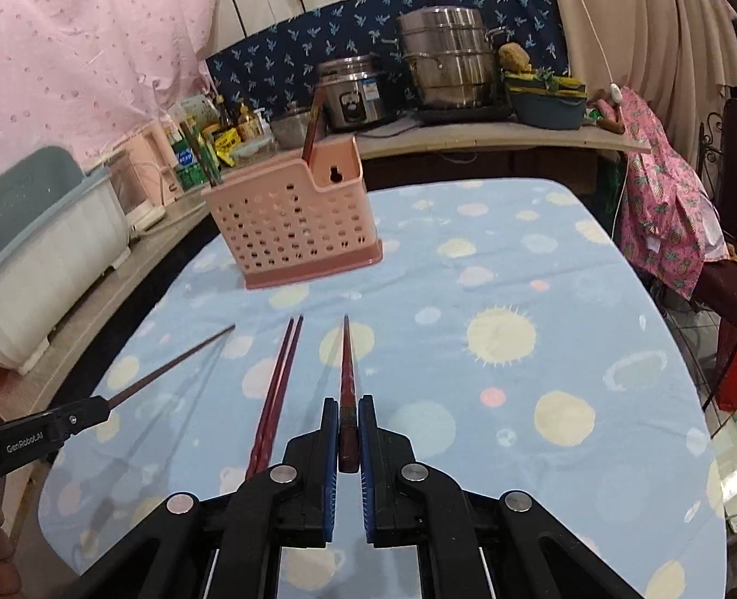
### Kindly provide the distance between the spot at (348,116) and the spot at (607,275). Report lengths in centimeters. Answer in a sentence.
They're about 91.6 centimetres apart.

### I wonder if the spot at (528,229) is further away from the camera than the spot at (201,99). (Y/N)
N

### Compute the depth of the spot at (139,427) in camera coordinates. Report lengths in centimeters. Answer in a sentence.
Its depth is about 27.2 centimetres.

### Distance of the spot at (348,116) from the lens in centimeters? Answer in a sentence.
The spot at (348,116) sits about 95.0 centimetres away.

### What's the depth of the spot at (607,275) in this frame in centimeters? Answer in a sentence.
The camera is 28.9 centimetres from the spot at (607,275).

### Checking: how far is the spot at (566,425) from my camera right now in centimeters? Tell me briefly.
Looks like 18.9 centimetres.

### Calculate the distance from the spot at (566,425) to the spot at (532,84). Report lengths in centimeters. Tell me briefly.
About 81.8 centimetres.

